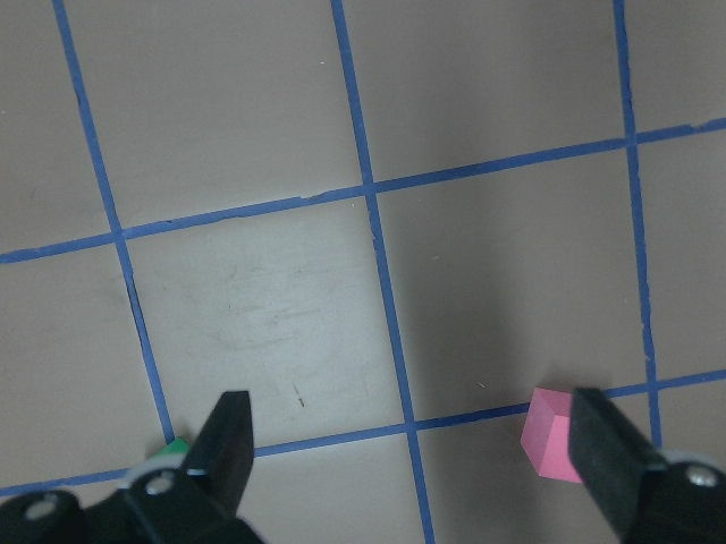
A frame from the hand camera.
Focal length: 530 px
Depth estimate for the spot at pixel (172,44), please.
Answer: 46 cm
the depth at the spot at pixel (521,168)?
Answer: 47 cm
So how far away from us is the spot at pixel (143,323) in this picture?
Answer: 50 cm
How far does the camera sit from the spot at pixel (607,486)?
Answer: 12 cm
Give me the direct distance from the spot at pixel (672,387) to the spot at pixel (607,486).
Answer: 46 cm
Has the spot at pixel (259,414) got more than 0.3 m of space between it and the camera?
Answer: yep
